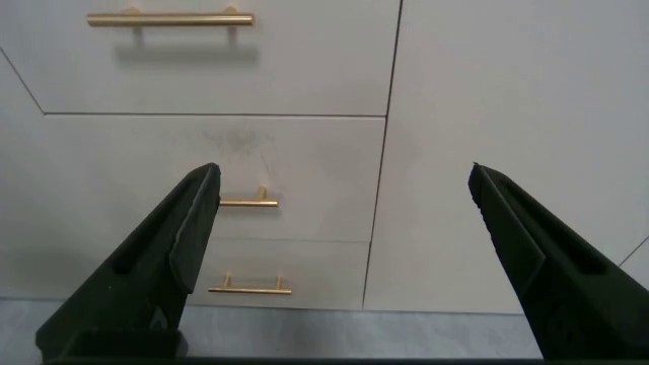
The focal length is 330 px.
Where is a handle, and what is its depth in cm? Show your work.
Location: (129, 18)
Edge pixels: (86, 17), (253, 16)
Span in pixels = sqrt((253 - 86)^2 + (17 - 16)^2) = 167 px
Real span: about 14.2 cm
Distance from the camera = focal length * real span / span in pixels = 330 * 14.2 / 167 = 28.1 cm
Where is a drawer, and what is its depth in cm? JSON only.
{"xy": [302, 64], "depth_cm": 31.8}
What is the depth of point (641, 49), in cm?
28.7
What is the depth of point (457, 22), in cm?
28.3
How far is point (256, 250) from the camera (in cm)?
53.5
